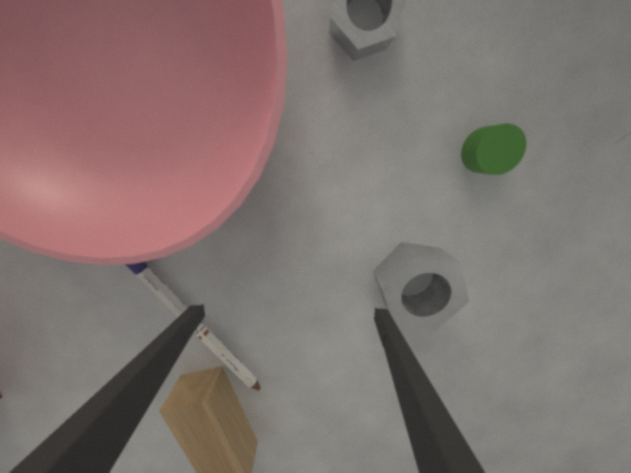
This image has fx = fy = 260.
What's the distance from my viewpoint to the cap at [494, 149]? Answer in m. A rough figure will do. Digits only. 0.11
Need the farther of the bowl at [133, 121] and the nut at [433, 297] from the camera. nut
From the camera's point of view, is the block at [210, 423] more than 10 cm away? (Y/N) Y.
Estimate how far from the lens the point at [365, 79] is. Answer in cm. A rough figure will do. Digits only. 11
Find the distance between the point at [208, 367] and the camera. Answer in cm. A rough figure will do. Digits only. 16
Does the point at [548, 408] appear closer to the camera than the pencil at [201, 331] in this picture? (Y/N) N.
